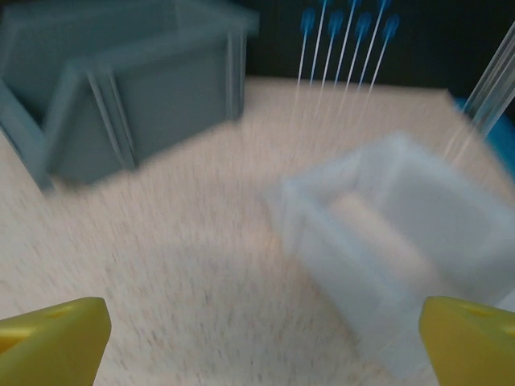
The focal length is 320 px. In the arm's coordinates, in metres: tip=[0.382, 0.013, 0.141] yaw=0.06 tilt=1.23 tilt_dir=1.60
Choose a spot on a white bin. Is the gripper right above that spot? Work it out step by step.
White bin: pixel (414, 233)
Where the gripper would land: below the image
Gap right in the image ≈ 0.143 m
Gap up in the image ≈ 0.129 m
Image right, in the arm's axes = (cos(yaw), sin(yaw)) = (cos(0.06), sin(0.06)) = (0.998, 0.060)
Image up, in the arm's axes = (-sin(yaw), cos(yaw)) = (-0.060, 0.998)
Move = gap right × image right + gap up × image up = 0.143 × (0.998, 0.060) + 0.129 × (-0.060, 0.998) = (0.135, 0.137) m
Target = tip + move = (0.382, 0.013) + (0.135, 0.137) = (0.517, 0.150) m
Length of the move = √(0.135² + 0.137²) = 0.192 m
Lined up (within 0.02 m)? 0.192 ≥ 0.02, so no
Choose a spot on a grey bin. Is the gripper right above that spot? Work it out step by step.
Grey bin: pixel (108, 82)
Where the gripper would land: below the image
Gap right in the image ≈ -0.119 m
Gap up in the image ≈ 0.200 m
Image right, in the arm's axes = (cos(yaw), sin(yaw)) = (cos(0.06), sin(0.06)) = (0.998, 0.060)
Image up, in the arm's axes = (-sin(yaw), cos(yaw)) = (-0.060, 0.998)
Move = gap right × image right + gap up × image up = -0.119 × (0.998, 0.060) + 0.200 × (-0.060, 0.998) = (-0.131, 0.192) m
Target = tip + move = (0.382, 0.013) + (-0.131, 0.192) = (0.251, 0.205) m
Length of the move = √((-0.131)² + 0.192²) = 0.232 m
Lined up (within 0.02 m)? 0.232 ≥ 0.02, so no
